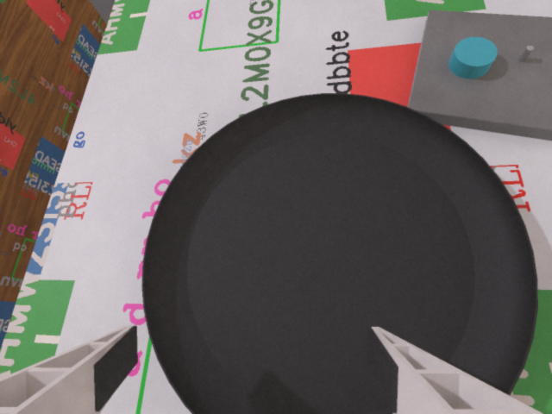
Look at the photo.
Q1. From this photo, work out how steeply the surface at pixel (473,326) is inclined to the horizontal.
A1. ~21°

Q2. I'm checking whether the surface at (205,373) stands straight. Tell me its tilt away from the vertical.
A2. ~63°

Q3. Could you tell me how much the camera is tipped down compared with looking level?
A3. ~67°

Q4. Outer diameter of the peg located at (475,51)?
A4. ~1 in

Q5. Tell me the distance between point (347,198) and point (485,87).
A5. ~5 in

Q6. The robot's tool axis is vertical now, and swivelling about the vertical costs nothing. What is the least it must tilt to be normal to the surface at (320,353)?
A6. ~0°

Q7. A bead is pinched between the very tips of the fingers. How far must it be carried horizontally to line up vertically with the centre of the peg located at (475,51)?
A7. ~10 in

